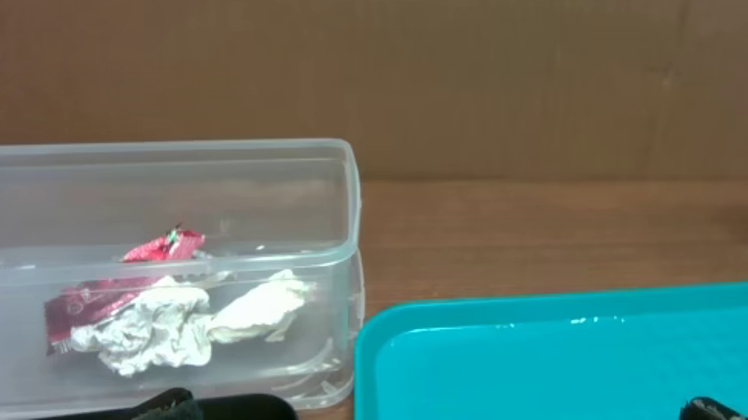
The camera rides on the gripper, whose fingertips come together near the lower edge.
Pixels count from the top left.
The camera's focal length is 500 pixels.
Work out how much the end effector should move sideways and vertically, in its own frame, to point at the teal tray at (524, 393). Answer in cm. right 5.3 centimetres; down 15.8 centimetres
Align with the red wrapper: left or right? left
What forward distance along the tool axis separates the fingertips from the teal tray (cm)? ~17.6 centimetres
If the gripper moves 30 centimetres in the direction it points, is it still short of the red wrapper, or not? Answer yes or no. no
